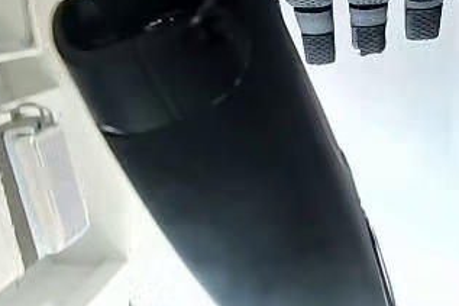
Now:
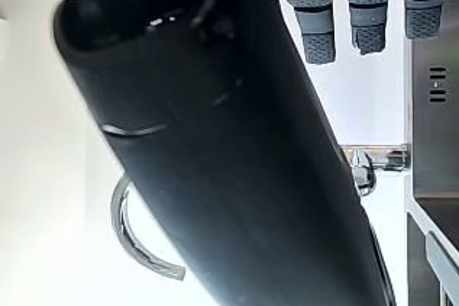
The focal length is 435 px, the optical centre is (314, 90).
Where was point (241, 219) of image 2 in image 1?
on the gripper
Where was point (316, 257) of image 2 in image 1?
on the gripper
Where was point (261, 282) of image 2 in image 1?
on the gripper
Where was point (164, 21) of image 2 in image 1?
on the gripper
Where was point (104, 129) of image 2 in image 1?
on the gripper
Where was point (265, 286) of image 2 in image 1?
on the gripper
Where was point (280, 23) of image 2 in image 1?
on the gripper
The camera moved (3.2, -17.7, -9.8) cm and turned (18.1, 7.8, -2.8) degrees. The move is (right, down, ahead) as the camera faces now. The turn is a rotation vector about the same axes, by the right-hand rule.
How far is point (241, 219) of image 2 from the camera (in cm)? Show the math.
Match in image 1: it moves with the camera, so can't triangulate
Depth by eye ≈ 6.7 cm
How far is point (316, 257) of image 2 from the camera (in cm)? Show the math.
Match in image 1: it moves with the camera, so can't triangulate
Depth by eye ≈ 7.3 cm
